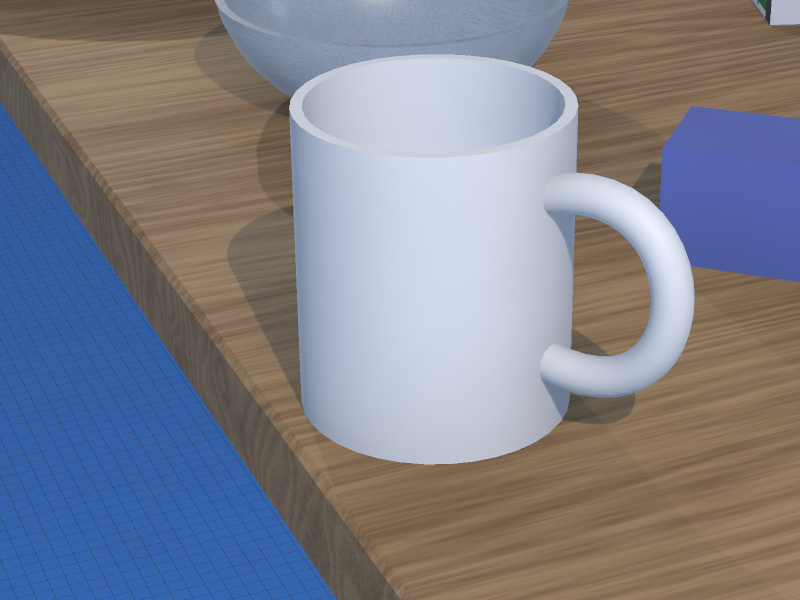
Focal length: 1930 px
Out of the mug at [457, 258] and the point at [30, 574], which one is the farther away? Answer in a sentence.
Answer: Between the point at [30, 574] and the mug at [457, 258], the one that lies farther from the camera is the point at [30, 574].
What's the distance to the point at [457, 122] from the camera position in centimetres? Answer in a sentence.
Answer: Relative to the camera, the point at [457, 122] sits at a depth of 49.6 centimeters.
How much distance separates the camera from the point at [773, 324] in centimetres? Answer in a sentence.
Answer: The photo places the point at [773, 324] at a depth of 52.9 centimeters.
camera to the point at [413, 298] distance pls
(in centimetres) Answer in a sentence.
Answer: The point at [413, 298] has a depth from the camera of 44.7 centimeters.
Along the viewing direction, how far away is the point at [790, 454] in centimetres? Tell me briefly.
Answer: The depth of the point at [790, 454] is 46.8 centimeters.
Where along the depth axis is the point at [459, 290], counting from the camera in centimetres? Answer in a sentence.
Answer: The range from the camera to the point at [459, 290] is 44.6 centimeters.
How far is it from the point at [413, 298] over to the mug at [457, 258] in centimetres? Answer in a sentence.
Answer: Taking depth into account, the point at [413, 298] and the mug at [457, 258] are 1.4 centimeters apart.
